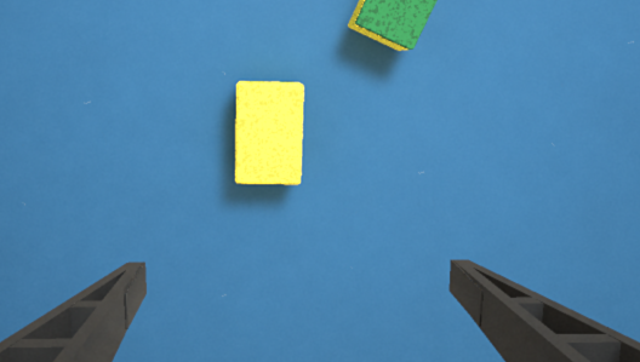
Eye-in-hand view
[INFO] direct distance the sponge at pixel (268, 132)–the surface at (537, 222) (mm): 293
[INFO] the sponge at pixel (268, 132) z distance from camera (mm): 437
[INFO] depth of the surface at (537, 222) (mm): 534
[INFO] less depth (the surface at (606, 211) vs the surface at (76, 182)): surface at (76, 182)
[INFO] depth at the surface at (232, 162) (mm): 477
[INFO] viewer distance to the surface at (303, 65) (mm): 464
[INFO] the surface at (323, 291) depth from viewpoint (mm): 521
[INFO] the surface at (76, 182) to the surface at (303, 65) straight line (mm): 246
